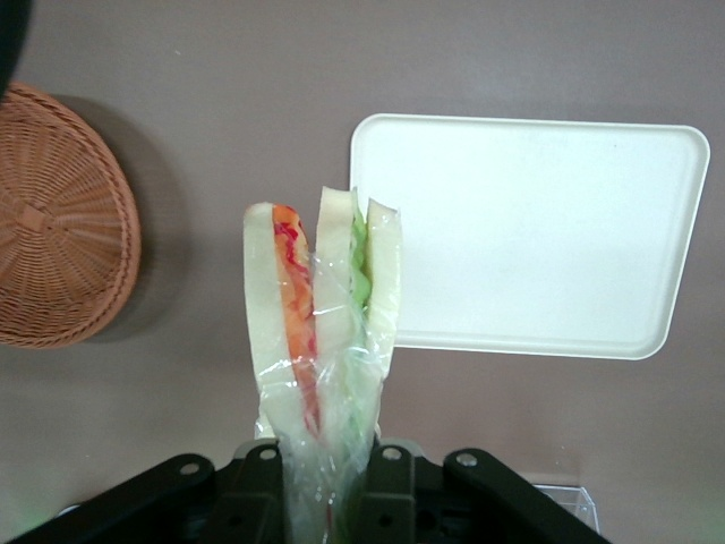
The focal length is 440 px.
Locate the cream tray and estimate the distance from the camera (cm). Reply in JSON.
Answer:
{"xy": [532, 231], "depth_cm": 49.8}

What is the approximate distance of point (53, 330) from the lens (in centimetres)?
51.7

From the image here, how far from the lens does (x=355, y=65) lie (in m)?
0.47

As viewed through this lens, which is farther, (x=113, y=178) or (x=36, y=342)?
(x=36, y=342)

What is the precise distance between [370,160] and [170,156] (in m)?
0.23

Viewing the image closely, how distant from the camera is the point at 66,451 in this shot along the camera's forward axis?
2.002 ft

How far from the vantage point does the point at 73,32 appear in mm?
471

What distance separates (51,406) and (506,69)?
70.9 cm

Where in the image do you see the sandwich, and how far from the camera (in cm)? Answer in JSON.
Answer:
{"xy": [321, 323], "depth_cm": 15.6}

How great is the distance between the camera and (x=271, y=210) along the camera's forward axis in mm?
166

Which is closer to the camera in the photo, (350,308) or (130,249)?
(350,308)

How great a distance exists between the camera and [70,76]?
0.48 meters

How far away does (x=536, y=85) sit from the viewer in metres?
0.46

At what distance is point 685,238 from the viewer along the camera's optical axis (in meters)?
0.49

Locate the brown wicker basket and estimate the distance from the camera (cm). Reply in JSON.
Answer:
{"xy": [57, 221], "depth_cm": 51.1}

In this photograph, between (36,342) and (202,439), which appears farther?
(202,439)

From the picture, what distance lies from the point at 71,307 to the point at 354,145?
39.0 centimetres

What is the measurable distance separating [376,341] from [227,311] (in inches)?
16.73

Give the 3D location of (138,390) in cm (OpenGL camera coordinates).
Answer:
(-30.1, -14.9, -58.0)

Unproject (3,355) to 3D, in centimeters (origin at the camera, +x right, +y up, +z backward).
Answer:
(-47.6, -10.2, -57.5)
